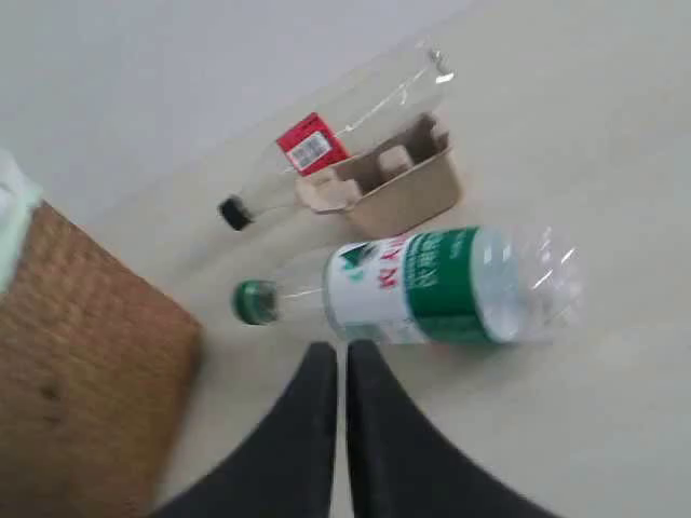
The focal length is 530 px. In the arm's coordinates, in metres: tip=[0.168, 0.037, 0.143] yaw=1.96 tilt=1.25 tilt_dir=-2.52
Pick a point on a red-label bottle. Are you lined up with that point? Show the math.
Red-label bottle: pixel (314, 151)
Where the gripper would land, going straight down: below the image
Error right in the image ≈ -0.104 m
Error up in the image ≈ 0.323 m
Image right, in the arm's axes = (cos(yaw), sin(yaw)) = (cos(1.96), sin(1.96)) = (-0.379, 0.925)
Image up, in the arm's axes = (-sin(yaw), cos(yaw)) = (-0.925, -0.379)
Move = error right * image right + error up * image up = -0.104 * (-0.379, 0.925) + 0.323 * (-0.925, -0.379) = (-0.259, -0.219) m
Target = tip + move = (0.168, 0.037) + (-0.259, -0.219) = (-0.091, -0.182) m
Distance to move = sqrt((-0.259)^2 + (-0.219)^2) = 0.339 m
Lined up (within 0.02 m)? 0.339 >= 0.02, so no
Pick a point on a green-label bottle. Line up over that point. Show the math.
Green-label bottle: pixel (432, 285)
Where the gripper would land, going straight down: below the image
Error right in the image ≈ -0.015 m
Error up in the image ≈ 0.117 m
Image right, in the arm's axes = (cos(yaw), sin(yaw)) = (cos(1.96), sin(1.96)) = (-0.379, 0.925)
Image up, in the arm's axes = (-sin(yaw), cos(yaw)) = (-0.925, -0.379)
Move = error right * image right + error up * image up = -0.015 * (-0.379, 0.925) + 0.117 * (-0.925, -0.379) = (-0.103, -0.058) m
Target = tip + move = (0.168, 0.037) + (-0.103, -0.058) = (0.065, -0.021) m
Distance to move = sqrt((-0.103)^2 + (-0.058)^2) = 0.118 m
Already lined up (within 0.02 m)? 0.118 >= 0.02, so no
